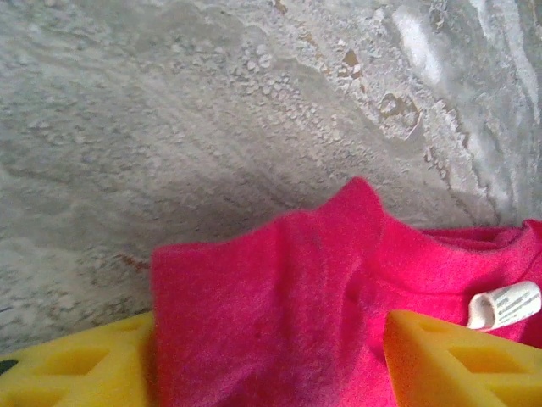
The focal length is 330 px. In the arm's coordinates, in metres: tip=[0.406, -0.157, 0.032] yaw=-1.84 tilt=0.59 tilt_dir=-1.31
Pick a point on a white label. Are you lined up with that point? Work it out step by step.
White label: pixel (506, 303)
Where the gripper would land: (279, 329)
Error right in the image ≈ 0.084 m
Error up in the image ≈ -0.006 m (measured parallel to the ground, though from here the point appears above the landing spot)
Image right, in the arm's axes = (cos(yaw), sin(yaw)) = (cos(-1.84), sin(-1.84)) = (-0.266, -0.964)
Image up, in the arm's axes = (-sin(yaw), cos(yaw)) = (0.964, -0.266)
Move = error right * image right + error up * image up = 0.084 * (-0.266, -0.964) + (-0.006) * (0.964, -0.266) = (-0.028, -0.079) m
Target = tip + move = (0.406, -0.157) + (-0.028, -0.079) = (0.378, -0.236) m
Length of the move = sqrt((-0.028)^2 + (-0.079)^2) = 0.084 m
Lined up (within 0.02 m)? 0.084 >= 0.02, so no
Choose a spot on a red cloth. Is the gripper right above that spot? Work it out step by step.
Red cloth: pixel (279, 280)
Where the gripper would land: (279, 329)
Error right in the image ≈ -0.003 m
Error up in the image ≈ 0.017 m
Image right, in the arm's axes = (cos(yaw), sin(yaw)) = (cos(-1.84), sin(-1.84)) = (-0.266, -0.964)
Image up, in the arm's axes = (-sin(yaw), cos(yaw)) = (0.964, -0.266)
Move = error right * image right + error up * image up = -0.003 * (-0.266, -0.964) + 0.017 * (0.964, -0.266) = (0.017, -0.002) m
Target = tip + move = (0.406, -0.157) + (0.017, -0.002) = (0.423, -0.159) m
Length of the move = sqrt(0.017^2 + (-0.002)^2) = 0.017 m
Lined up (within 0.02 m)? 0.017 < 0.02, so yes
